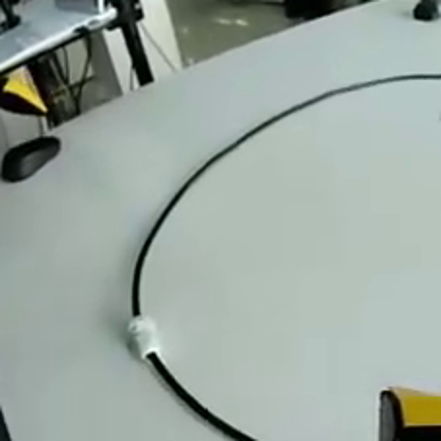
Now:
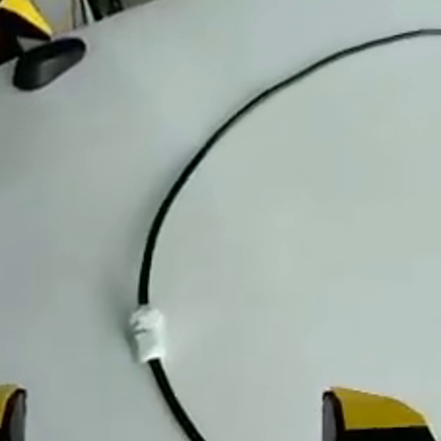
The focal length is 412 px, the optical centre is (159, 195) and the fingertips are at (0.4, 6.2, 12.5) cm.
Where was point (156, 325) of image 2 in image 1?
[149, 328]
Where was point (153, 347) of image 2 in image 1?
[149, 345]
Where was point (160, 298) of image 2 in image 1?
[149, 310]
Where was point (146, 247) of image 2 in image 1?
[133, 277]
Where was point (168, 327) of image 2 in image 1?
[159, 328]
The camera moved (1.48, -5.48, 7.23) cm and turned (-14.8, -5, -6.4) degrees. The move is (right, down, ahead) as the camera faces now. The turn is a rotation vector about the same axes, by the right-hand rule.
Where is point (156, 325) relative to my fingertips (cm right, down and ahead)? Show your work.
In image 1: (149, 328)
Lens distortion: small
Without the rotation = (149, 328) rotated by (14.8, 5, 6.4) degrees = (176, 218)
Disparity in y = 218 - 325 = -107 px
Pixels from centre = 218 - 195 = 23 px
Depth = (focal length * move down - pixels from centre * move ahead) / disparity = (412 * (-5.48) - 23 * 7.23) / (-107) = (-2257.76 - 166.29) / (-107) = -2424.05 / (-107) = 22.7 cm
Right of the camera: about -0.2 cm
Down from the camera: about 7.4 cm
From the fingertips = (right, down, depth) - fingertips = (-0.2, 7.4, 22.7) - (0.4, 6.2, 12.5) = (-0.6, 1.2, 10.2) cm
Would closing now pinch that exact spot? no
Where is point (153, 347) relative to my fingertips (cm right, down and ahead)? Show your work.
In image 1: (149, 345)
Lens distortion: small
Without the rotation = (149, 345) rotated by (14.8, 5, 6.4) degrees = (175, 233)
Disparity in y = 233 - 347 = -114 px
Pixels from centre = 233 - 195 = 38 px
Depth = (focal length * move down - pixels from centre * move ahead) / disparity = (412 * (-5.48) - 38 * 7.23) / (-114) = (-2257.76 - 274.74) / (-114) = -2532.5 / (-114) = 22.2 cm
Right of the camera: about -0.4 cm
Down from the camera: about 8.7 cm
From the fingertips = (right, down, depth) - fingertips = (-0.4, 8.7, 22.2) - (0.4, 6.2, 12.5) = (-0.8, 2.5, 9.7) cm
Would closing now pinch that exact spot? no
